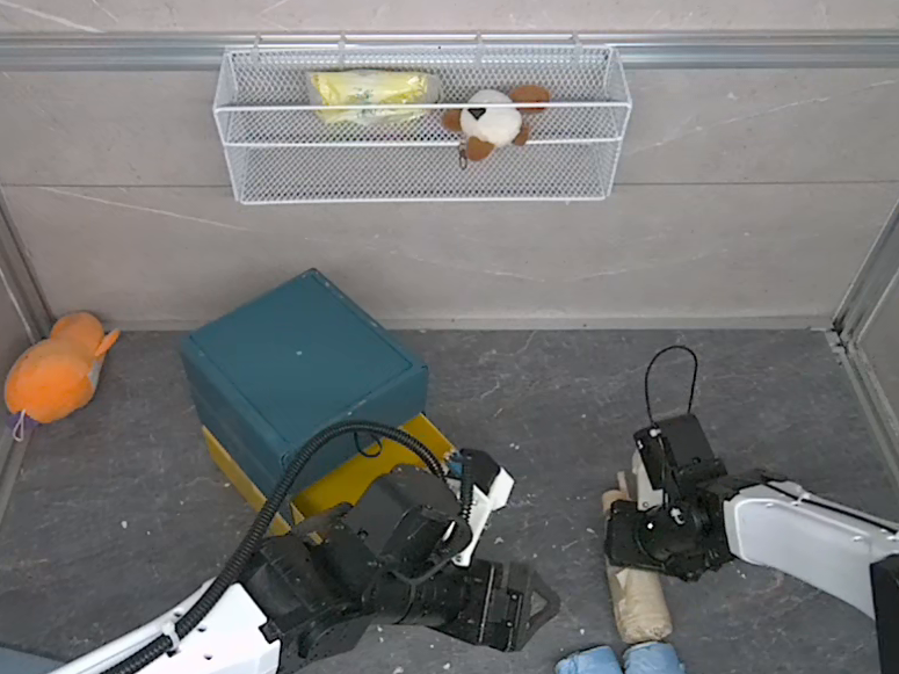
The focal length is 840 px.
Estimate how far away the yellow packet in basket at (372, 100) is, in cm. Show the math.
Edges: (310, 100), (434, 100)
True size ≈ 12.7 cm
Size in the image = 434 - 310 = 124 px
Distance = focal length · true size / size in the image = 840 · 12.7 / 124 = 86.0 cm
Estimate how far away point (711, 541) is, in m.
0.717
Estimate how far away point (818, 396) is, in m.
1.156
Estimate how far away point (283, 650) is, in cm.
52.3
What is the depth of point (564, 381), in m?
1.170
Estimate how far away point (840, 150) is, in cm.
106.0
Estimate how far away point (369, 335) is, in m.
0.916
